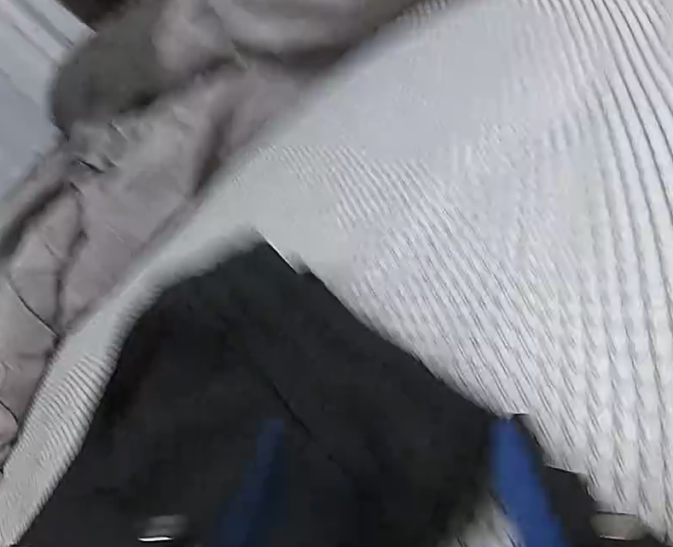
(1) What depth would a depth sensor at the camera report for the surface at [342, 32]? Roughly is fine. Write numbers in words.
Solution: Twenty-one inches
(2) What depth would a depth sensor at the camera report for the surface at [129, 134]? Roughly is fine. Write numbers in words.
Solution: Twenty-eight inches
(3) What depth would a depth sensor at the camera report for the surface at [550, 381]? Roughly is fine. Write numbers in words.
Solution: Seven inches
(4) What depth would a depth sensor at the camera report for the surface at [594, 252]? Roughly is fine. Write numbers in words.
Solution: Eight inches
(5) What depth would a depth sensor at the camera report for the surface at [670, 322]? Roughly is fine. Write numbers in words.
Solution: Six inches
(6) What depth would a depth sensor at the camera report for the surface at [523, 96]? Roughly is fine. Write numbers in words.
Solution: Twelve inches
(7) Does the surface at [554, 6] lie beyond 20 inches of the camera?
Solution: No
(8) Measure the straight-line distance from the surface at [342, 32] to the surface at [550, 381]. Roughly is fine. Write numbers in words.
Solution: Nineteen inches
